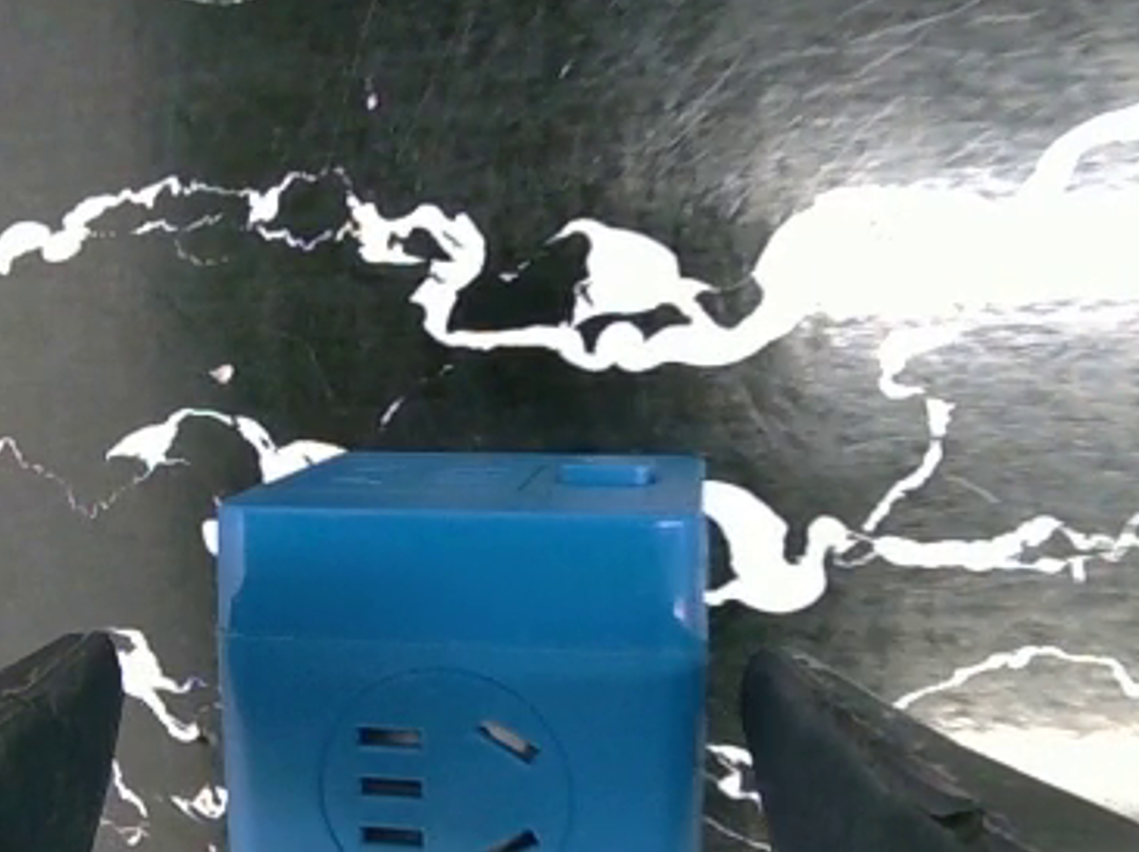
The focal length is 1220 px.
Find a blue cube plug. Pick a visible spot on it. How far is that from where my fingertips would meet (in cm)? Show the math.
Where the fingertips would meet: pixel (432, 684), depth ~ 14.9 cm
Blue cube plug: pixel (466, 719), depth ~ 14.3 cm
Forward = object depth - fingertip depth = 14.3 - 14.9 = -0.6 cm
Right of the fingertips ~ 0.4 cm
Down from the fingertips ~ 0.3 cm
Distance = sqrt(forward**2 + right**2 + down**2) = sqrt((-0.6)**2 + 0.4**2 + 0.3**2) = 0.8 cm
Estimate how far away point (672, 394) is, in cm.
19.1
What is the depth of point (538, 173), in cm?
18.9
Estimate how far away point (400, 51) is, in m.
0.190
